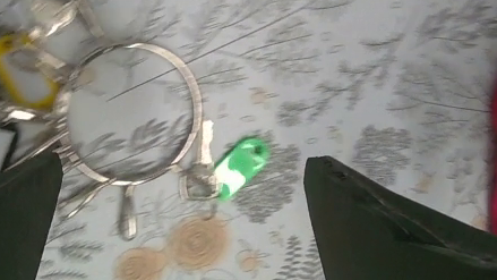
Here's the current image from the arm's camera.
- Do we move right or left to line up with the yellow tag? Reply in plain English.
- left
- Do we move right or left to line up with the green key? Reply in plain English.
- right
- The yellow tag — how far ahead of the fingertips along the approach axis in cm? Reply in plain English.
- I'd say 7.9 cm.
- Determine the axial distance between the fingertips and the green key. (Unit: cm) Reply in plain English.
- Approx. 7.5 cm.
